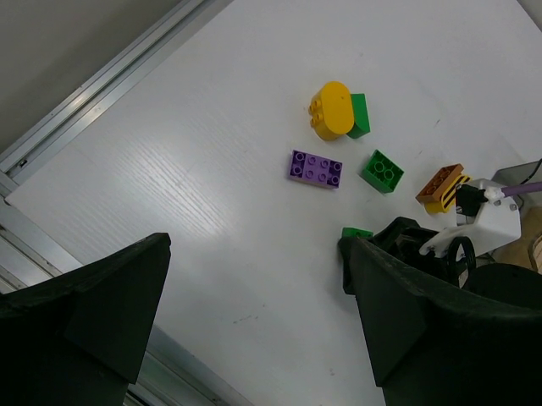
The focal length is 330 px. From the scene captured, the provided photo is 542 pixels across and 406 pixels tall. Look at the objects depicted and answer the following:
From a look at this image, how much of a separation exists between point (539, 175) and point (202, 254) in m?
0.450

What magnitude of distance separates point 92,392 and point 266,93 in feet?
1.188

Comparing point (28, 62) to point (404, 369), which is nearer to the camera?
point (404, 369)

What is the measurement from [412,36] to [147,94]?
36.5cm

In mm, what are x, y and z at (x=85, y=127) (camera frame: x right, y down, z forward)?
(-193, -82, 345)

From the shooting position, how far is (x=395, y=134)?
44.0 centimetres

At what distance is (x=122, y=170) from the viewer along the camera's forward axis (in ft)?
1.149

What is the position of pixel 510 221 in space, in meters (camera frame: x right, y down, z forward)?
(0.187, 0.012, 0.258)

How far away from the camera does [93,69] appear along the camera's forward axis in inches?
14.39

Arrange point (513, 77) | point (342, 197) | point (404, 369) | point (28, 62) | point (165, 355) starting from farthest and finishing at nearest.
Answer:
point (513, 77) → point (342, 197) → point (165, 355) → point (28, 62) → point (404, 369)

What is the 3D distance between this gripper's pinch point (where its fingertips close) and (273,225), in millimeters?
239

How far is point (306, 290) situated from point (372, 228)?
0.115m

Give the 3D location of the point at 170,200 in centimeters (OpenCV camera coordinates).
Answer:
(-10.9, -0.6, 36.1)

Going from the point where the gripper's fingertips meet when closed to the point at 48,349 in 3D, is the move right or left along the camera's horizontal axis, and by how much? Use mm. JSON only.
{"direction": "left", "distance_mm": 42}

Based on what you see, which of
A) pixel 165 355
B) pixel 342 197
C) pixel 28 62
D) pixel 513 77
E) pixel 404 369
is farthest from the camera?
pixel 513 77

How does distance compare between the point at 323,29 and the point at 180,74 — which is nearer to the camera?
the point at 180,74

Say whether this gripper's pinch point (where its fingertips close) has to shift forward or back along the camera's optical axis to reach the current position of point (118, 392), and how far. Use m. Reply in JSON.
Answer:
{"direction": "back", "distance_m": 0.046}

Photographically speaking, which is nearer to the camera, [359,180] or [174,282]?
[174,282]

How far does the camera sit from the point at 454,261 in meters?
0.281

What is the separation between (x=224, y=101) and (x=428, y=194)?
0.923ft

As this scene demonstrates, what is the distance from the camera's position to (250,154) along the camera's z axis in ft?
1.269

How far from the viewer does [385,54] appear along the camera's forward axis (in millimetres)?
446

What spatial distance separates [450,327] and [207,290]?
0.324m

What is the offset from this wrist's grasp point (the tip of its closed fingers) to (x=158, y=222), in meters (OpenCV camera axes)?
(-0.114, 0.001, 0.207)

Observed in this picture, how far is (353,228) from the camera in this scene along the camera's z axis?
40.4 centimetres

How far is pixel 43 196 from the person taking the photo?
33.0cm

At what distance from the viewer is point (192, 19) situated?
0.391 m
